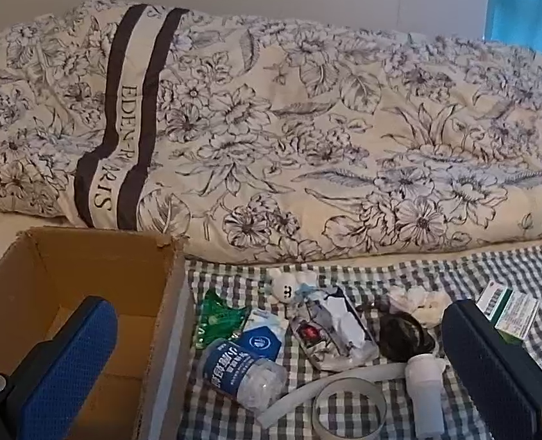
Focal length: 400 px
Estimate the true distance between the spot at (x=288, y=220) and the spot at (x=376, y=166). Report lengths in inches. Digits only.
7.3
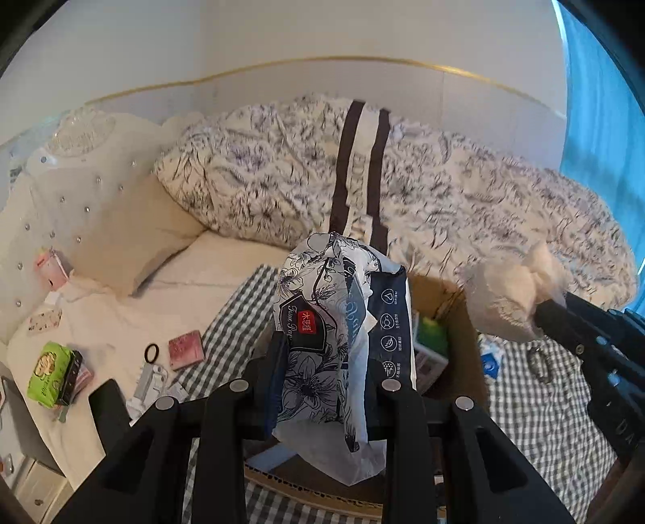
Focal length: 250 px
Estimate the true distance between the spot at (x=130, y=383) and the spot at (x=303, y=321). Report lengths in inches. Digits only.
15.4
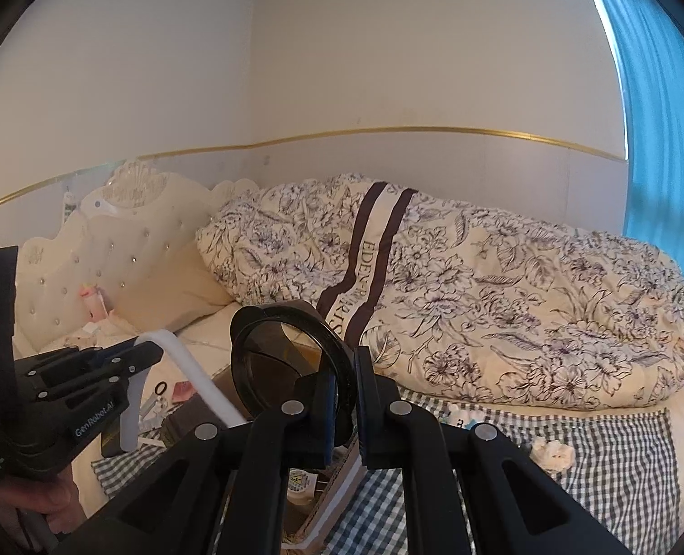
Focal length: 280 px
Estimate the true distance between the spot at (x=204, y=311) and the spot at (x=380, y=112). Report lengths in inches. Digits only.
42.9
